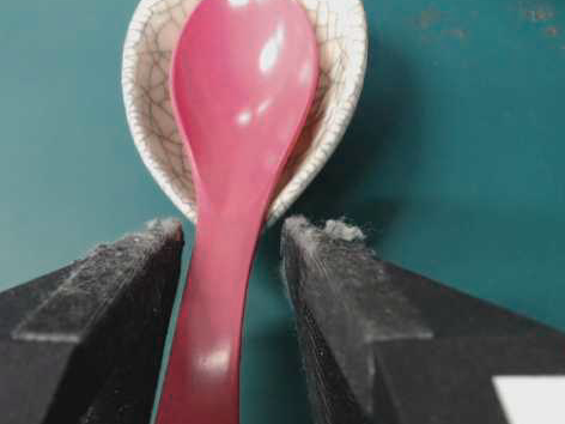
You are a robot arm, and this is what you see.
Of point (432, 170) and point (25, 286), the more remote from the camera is point (432, 170).
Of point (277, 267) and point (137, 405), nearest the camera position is point (137, 405).
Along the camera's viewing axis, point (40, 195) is 21.2 centimeters out.
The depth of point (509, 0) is 23.3 centimeters.
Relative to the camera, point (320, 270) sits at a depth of 12.5 centimeters.
